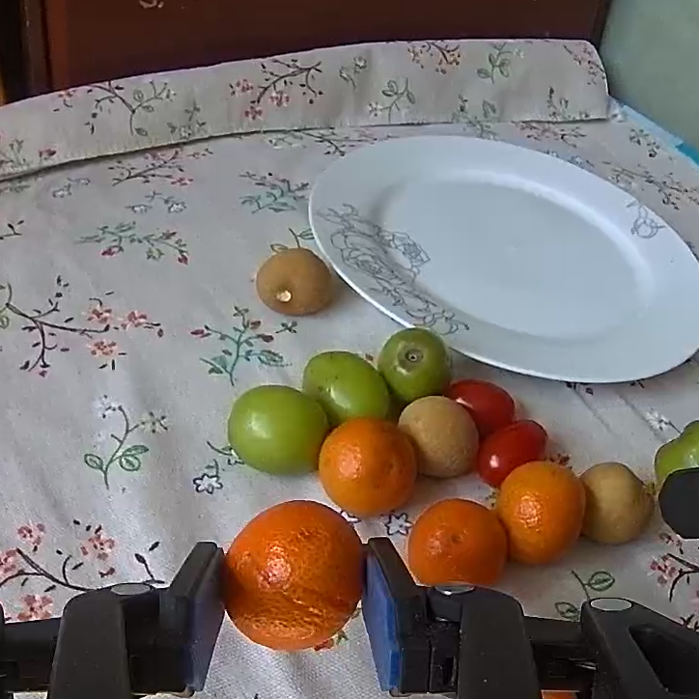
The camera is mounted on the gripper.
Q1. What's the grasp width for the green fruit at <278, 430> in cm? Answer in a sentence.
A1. In reality, the green fruit at <278, 430> is 3.1 cm wide.

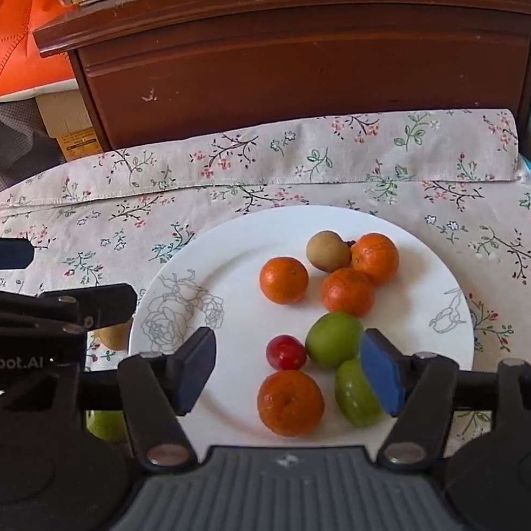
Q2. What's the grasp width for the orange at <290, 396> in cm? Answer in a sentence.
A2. In reality, the orange at <290, 396> is 3.2 cm wide.

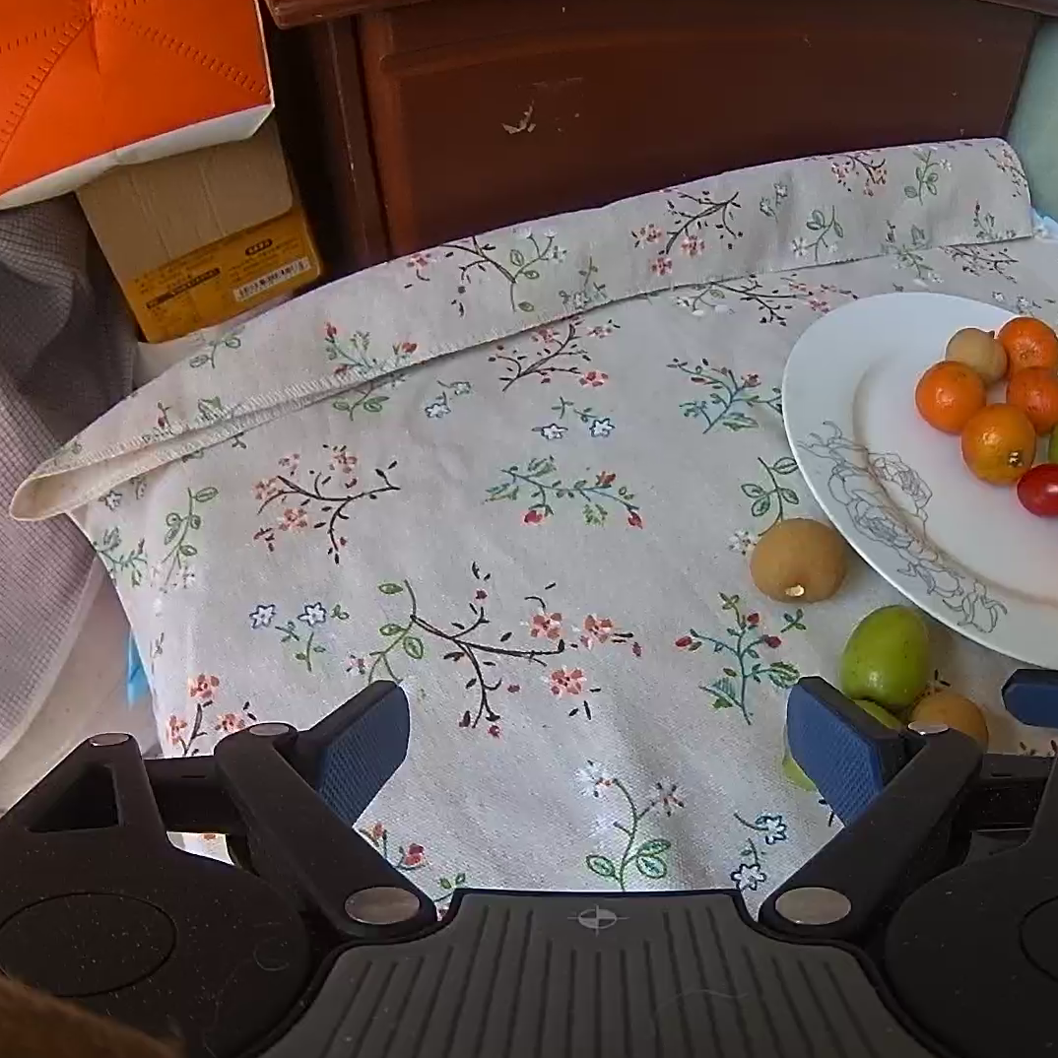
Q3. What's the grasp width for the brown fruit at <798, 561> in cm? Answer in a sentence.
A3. In reality, the brown fruit at <798, 561> is 3.1 cm wide.

